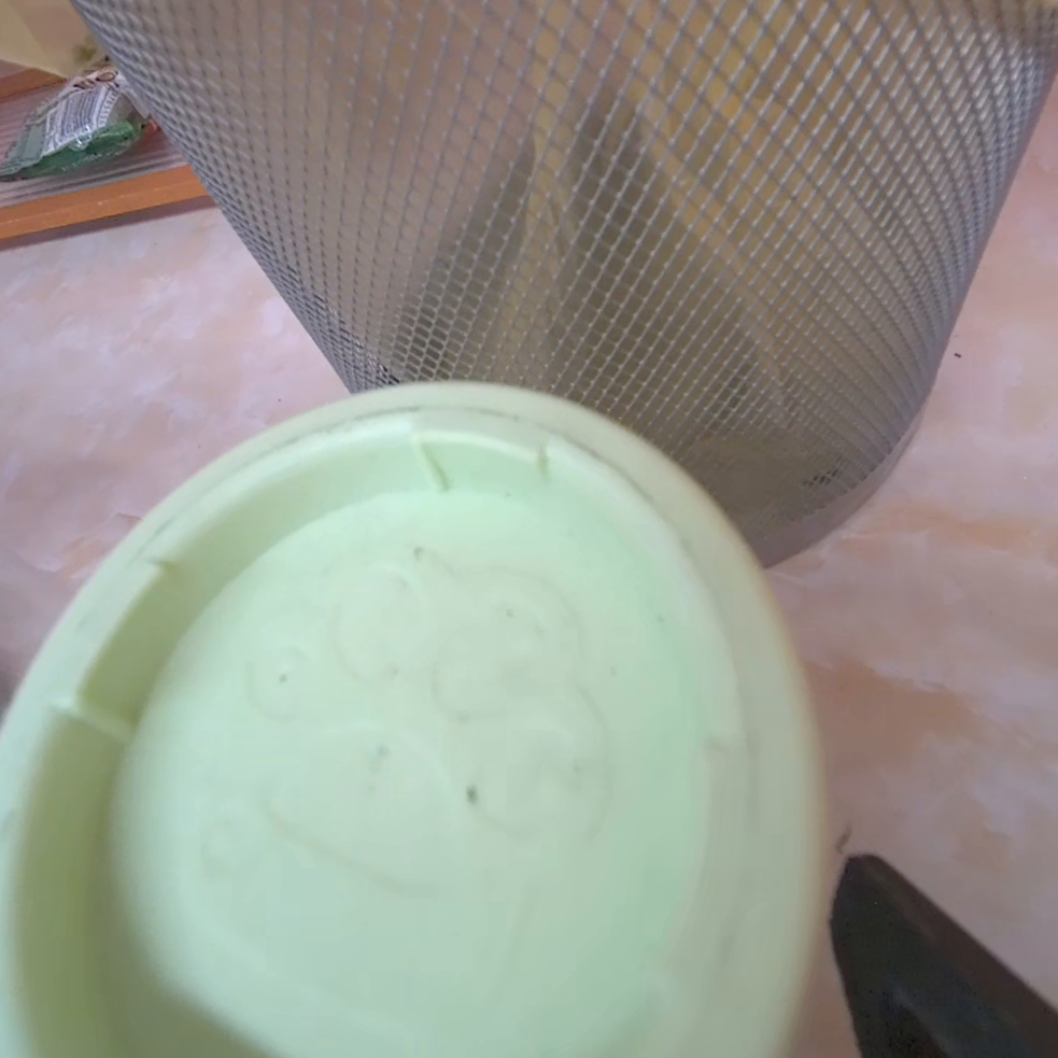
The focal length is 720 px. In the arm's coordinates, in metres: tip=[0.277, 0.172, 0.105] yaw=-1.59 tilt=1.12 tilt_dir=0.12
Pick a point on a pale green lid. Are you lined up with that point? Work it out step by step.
Pale green lid: pixel (390, 879)
Going straight down, the gripper lands at: (482, 903)
Gap right in the image ≈ 0.000 m
Gap up in the image ≈ -0.003 m
Image right, in the arm's axes = (cos(yaw), sin(yaw)) = (cos(-1.59), sin(-1.59)) = (-0.019, -1.000)
Image up, in the arm's axes = (-sin(yaw), cos(yaw)) = (1.000, -0.019)
Move = gap right · image right + gap up · image up = 0.000 · (-0.019, -1.000) + (-0.003) · (1.000, -0.019) = (-0.003, 0.000) m
New position = tip + move = (0.277, 0.172) + (-0.003, 0.000) = (0.274, 0.172) m
Distance to move = √((-0.003)² + 0.000²) = 0.003 m
Lined up (within 0.02 m)? 0.003 < 0.02, so yes
